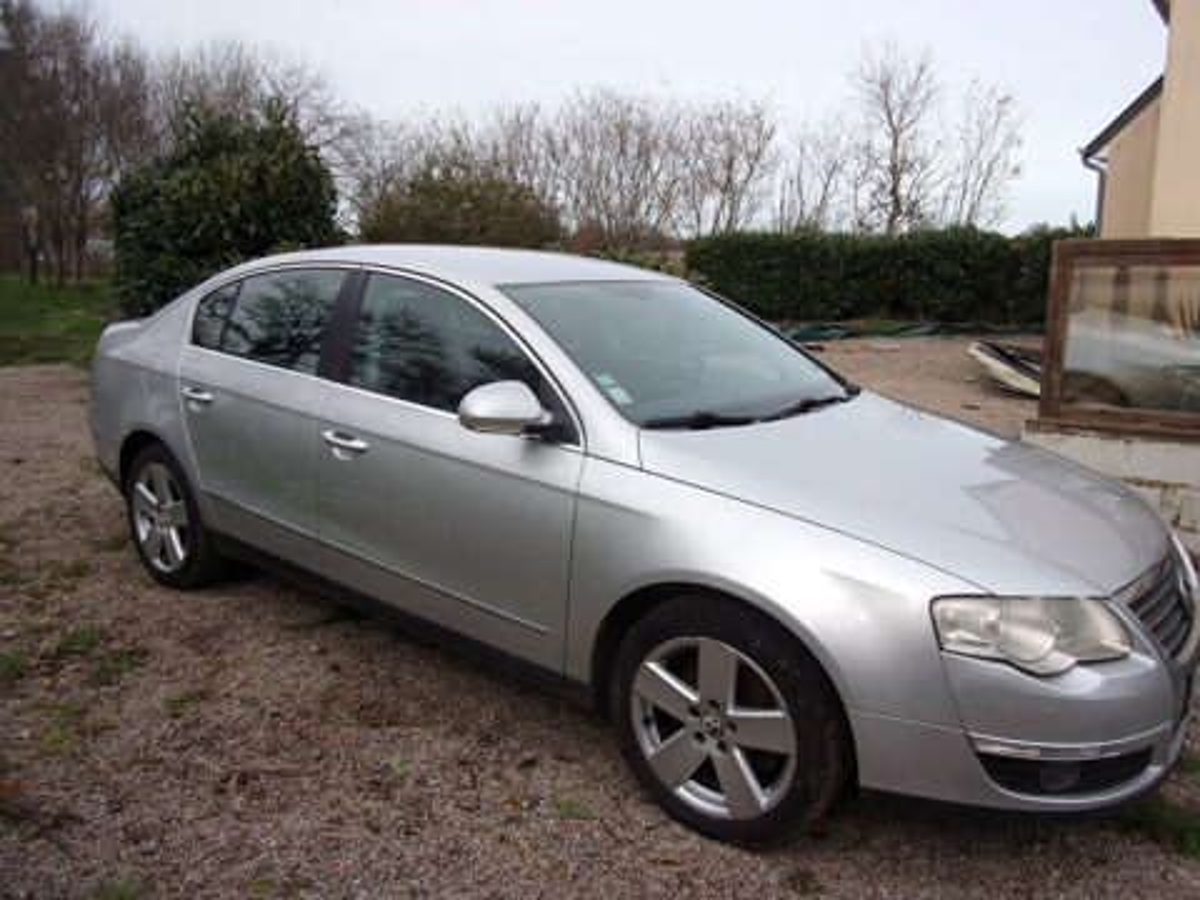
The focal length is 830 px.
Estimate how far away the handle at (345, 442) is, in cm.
273.0
